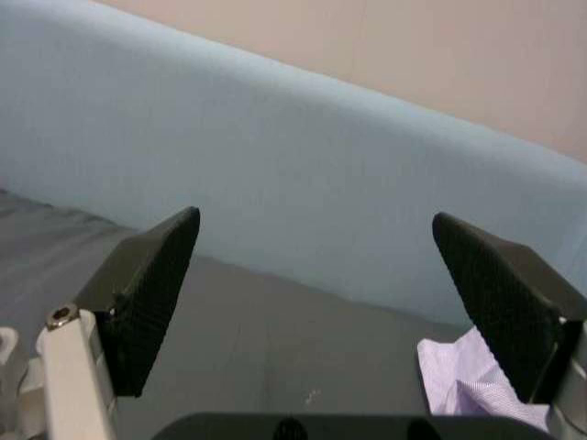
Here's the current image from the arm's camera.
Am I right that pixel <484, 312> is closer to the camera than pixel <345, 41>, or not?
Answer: Yes
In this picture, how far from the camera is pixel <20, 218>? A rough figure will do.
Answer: 62 centimeters
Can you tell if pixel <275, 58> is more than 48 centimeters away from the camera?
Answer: Yes
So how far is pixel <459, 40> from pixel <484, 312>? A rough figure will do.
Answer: 75 centimeters
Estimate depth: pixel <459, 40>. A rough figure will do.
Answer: 68 centimeters
